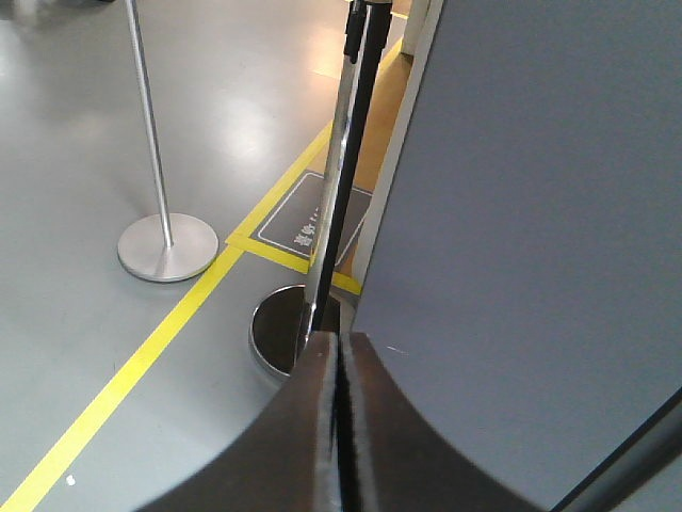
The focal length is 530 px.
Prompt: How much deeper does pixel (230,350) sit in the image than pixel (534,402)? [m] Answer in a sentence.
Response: I'd say 0.69 metres.

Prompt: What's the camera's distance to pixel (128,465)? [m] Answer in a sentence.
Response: The camera is 1.13 metres from pixel (128,465).

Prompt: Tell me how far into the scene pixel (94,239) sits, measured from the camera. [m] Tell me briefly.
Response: About 1.62 metres from the camera.

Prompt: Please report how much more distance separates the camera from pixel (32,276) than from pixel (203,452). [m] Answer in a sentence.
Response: Pixel (32,276) sits 0.31 metres further back.

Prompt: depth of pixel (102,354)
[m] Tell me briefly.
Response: Looks like 1.32 metres.

